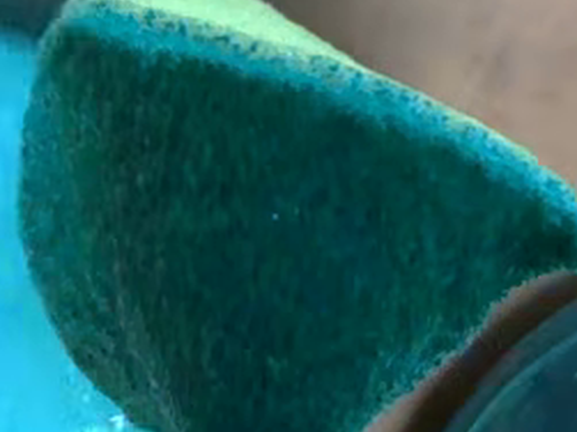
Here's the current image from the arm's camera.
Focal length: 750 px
Give the depth of the folded green sponge at x=267, y=235 relative to the camera.
71 millimetres
What distance is the point at x=180, y=334 from the camera at?
74 millimetres
I want to know how far the point at x=19, y=417 is from the folded green sponge at x=267, y=235.
219 millimetres
What depth does the camera see the point at x=237, y=394 at?
74 millimetres
What distance is the point at x=504, y=414 from the camera at?
298 millimetres
